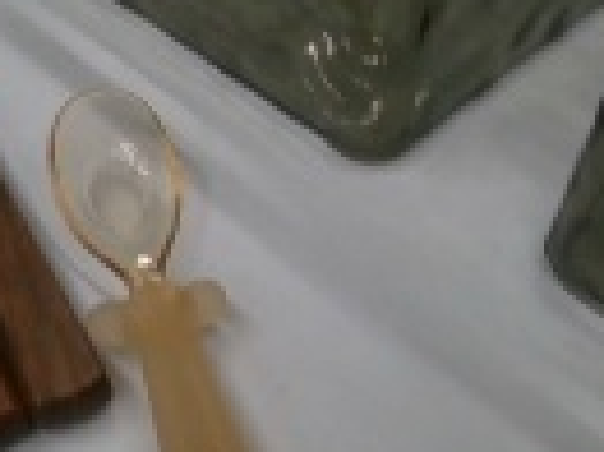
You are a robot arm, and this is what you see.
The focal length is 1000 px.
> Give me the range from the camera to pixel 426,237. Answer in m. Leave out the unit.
0.217
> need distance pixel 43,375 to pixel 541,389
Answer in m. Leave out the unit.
0.092
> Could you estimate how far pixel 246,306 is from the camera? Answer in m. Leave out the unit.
0.203
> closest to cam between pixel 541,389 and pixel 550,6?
pixel 541,389
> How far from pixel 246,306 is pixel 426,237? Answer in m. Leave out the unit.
0.041
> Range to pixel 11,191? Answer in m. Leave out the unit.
0.221
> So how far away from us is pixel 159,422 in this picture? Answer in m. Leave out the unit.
0.174
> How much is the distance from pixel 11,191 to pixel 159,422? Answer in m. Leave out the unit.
0.076
